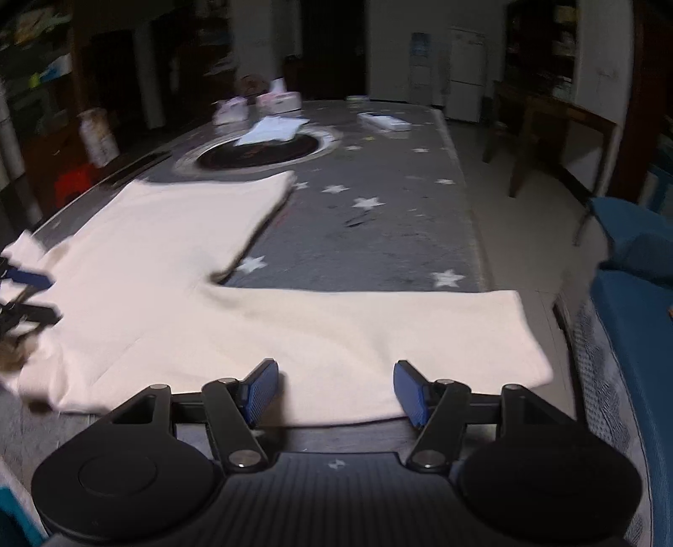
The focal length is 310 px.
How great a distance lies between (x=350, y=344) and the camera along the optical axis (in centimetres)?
17.5

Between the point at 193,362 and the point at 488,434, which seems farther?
the point at 193,362

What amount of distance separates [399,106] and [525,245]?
1069mm

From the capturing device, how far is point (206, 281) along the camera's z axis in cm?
22.2

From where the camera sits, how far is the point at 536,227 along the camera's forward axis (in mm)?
1593

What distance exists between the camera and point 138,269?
23.9 centimetres

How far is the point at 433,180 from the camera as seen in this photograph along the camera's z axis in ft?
1.229

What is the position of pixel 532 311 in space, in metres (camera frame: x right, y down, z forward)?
(0.803, 0.082, 1.095)

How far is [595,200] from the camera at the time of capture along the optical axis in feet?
2.413

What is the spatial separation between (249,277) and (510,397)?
7.97 inches

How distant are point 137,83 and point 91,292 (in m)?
5.319

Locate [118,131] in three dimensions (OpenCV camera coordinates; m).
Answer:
(-3.218, -2.374, 3.326)

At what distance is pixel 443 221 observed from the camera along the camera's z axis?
0.294 metres

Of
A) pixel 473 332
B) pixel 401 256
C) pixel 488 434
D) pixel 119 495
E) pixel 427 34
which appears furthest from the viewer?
pixel 427 34

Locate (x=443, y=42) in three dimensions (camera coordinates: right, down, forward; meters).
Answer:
(1.528, -3.561, 3.213)

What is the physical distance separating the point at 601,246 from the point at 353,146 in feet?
2.740

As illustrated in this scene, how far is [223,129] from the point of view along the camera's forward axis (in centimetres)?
67.6

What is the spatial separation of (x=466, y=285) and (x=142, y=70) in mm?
5467

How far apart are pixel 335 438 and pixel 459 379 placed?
0.068m

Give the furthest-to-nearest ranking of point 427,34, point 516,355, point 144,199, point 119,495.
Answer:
point 427,34 → point 144,199 → point 516,355 → point 119,495

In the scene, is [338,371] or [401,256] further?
[401,256]

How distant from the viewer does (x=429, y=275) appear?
23.4 cm
